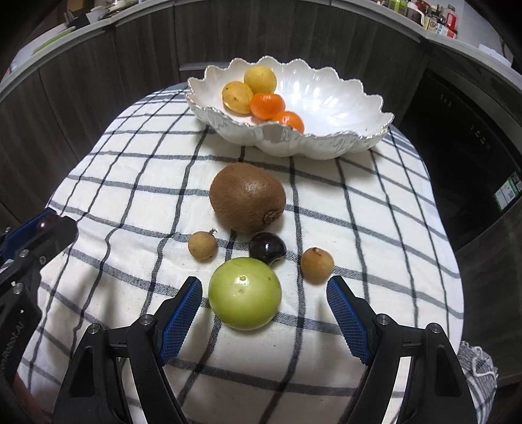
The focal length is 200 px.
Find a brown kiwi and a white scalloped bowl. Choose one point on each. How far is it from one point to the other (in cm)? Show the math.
Brown kiwi: at (247, 196), depth ≈ 14.0 cm
White scalloped bowl: at (326, 143), depth ≈ 16.7 cm
Difference across the image ≈ 8.7 cm
Depth difference = 16.7 − 14.0 = 2.7 cm
Straight-line distance = √(difference across the image² + depth difference²) = √(8.7² + 2.7²) = 9.1 cm
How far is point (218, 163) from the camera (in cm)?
21.9
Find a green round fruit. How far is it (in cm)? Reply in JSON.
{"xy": [245, 293], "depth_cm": 10.6}
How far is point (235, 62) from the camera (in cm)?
27.0
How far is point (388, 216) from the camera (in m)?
0.198
